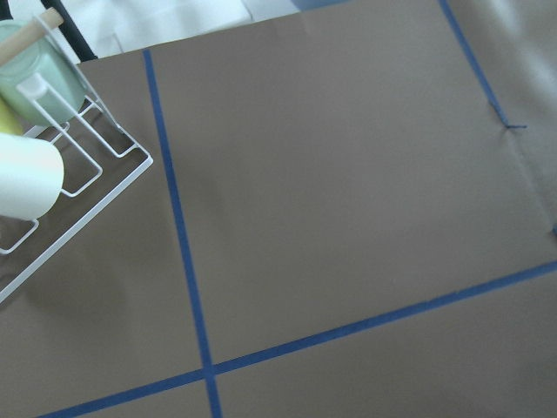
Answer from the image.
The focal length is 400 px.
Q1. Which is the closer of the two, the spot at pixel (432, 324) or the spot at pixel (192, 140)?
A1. The spot at pixel (432, 324).

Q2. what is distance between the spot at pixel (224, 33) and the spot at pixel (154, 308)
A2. 35.5 cm.

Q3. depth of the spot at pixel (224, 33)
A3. 52.8 cm.

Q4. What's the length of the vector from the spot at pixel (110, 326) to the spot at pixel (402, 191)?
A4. 34.6 cm.

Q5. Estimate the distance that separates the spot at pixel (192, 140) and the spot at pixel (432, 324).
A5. 33.3 cm.

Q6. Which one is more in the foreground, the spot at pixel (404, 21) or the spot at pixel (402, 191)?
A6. The spot at pixel (402, 191).

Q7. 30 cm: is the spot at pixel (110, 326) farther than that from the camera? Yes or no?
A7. Yes.

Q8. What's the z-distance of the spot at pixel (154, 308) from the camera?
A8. 41.8 cm.

